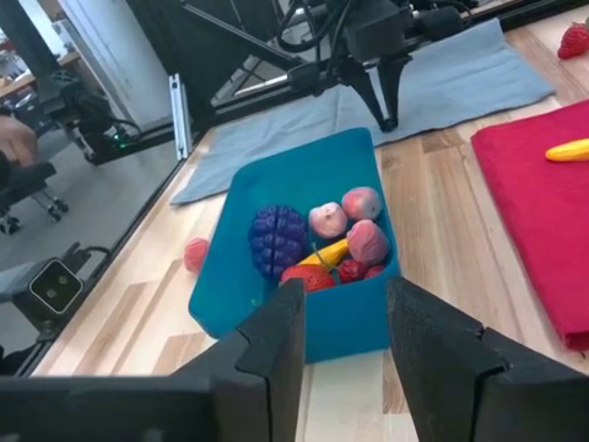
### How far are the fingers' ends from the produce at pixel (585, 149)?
282 millimeters in a straight line.

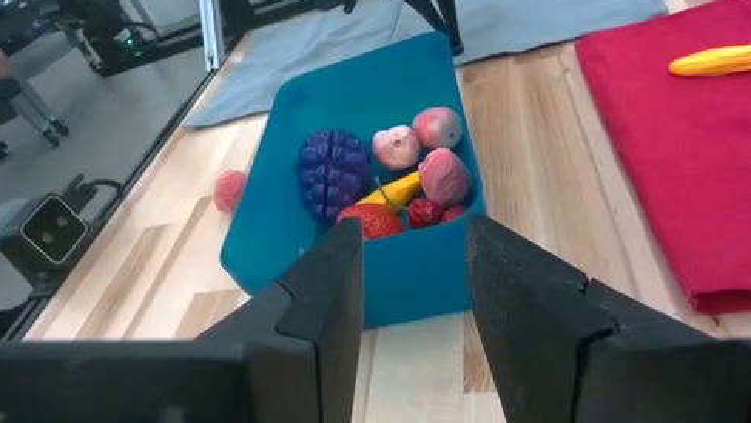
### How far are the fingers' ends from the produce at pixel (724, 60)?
283 millimeters in a straight line.

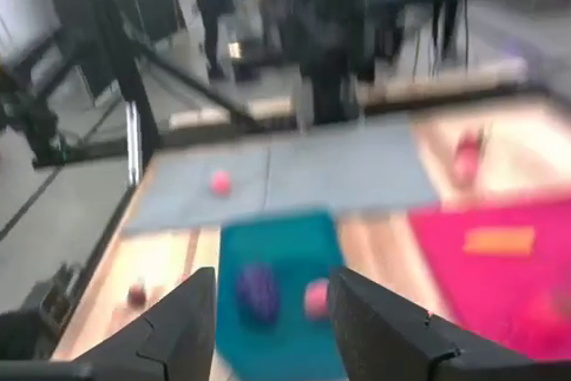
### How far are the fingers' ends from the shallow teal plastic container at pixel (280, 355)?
285 millimeters in a straight line.

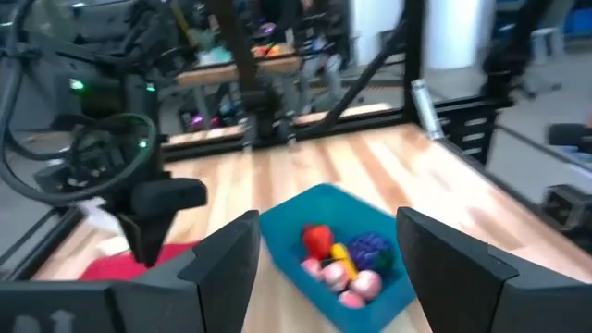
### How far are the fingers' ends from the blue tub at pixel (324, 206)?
340 millimeters in a straight line.

